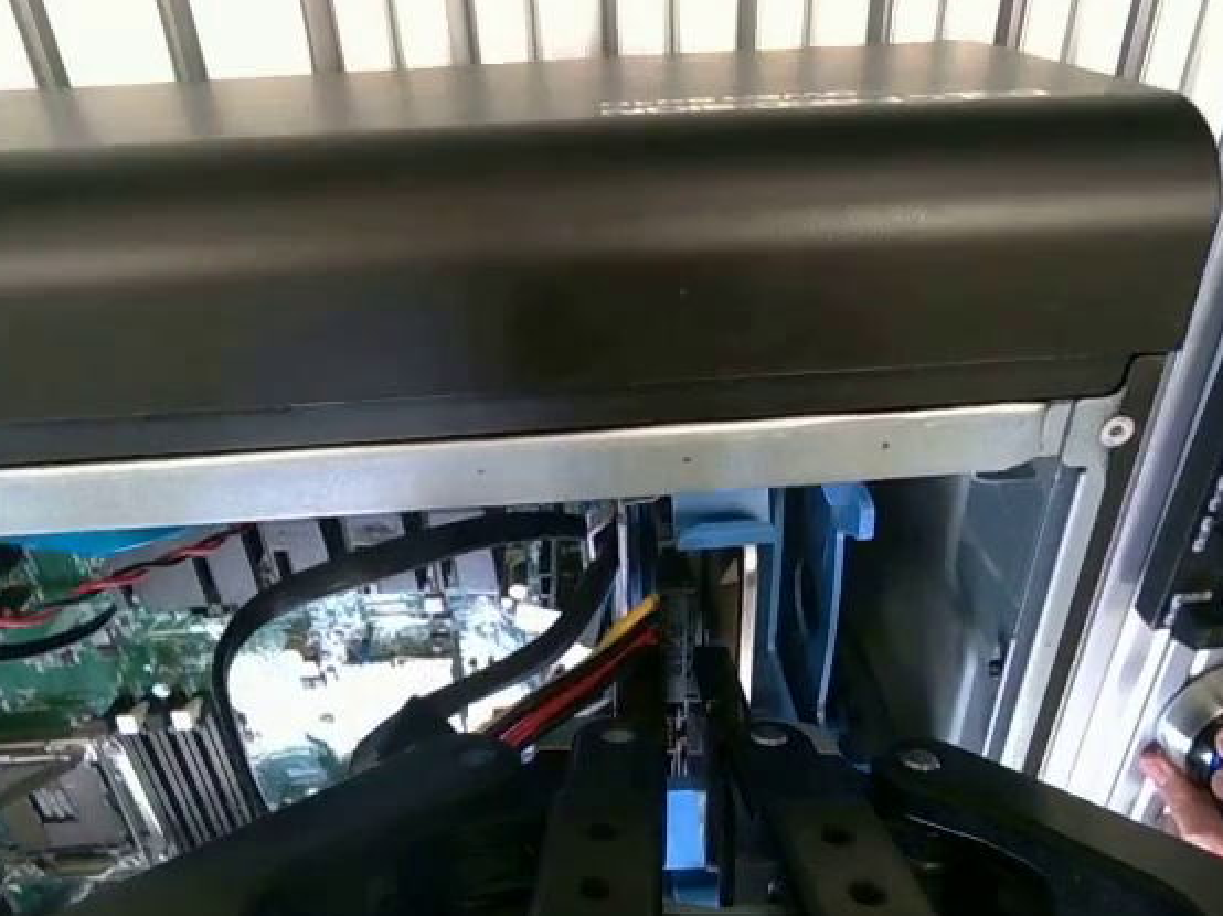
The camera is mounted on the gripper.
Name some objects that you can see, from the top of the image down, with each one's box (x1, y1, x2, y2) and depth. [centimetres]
blue plastic bracket: [766, 483, 874, 726]; 19.1 cm
blue plastic bracket: [671, 488, 777, 552]; 14.3 cm
black cable: [212, 512, 585, 810]; 18.0 cm
black heat sink: [121, 717, 256, 852]; 36.8 cm

